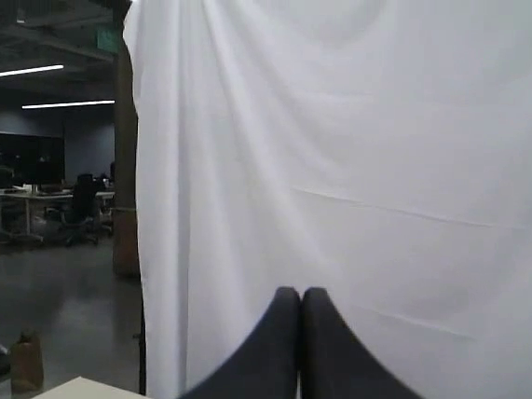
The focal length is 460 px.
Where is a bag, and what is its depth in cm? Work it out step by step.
Location: (25, 351)
Edge pixels: (25, 333), (27, 390)
Apparent size = sqrt((27 - 25)**2 + (390 - 333)**2) = 57 px
Actual size ~ 31.2 cm
Depth = focal length * actual size / apparent size = 460 * 31.2 / 57 = 251.8 cm
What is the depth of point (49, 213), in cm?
546.2
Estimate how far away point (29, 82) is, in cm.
543.7
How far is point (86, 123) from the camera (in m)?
5.486
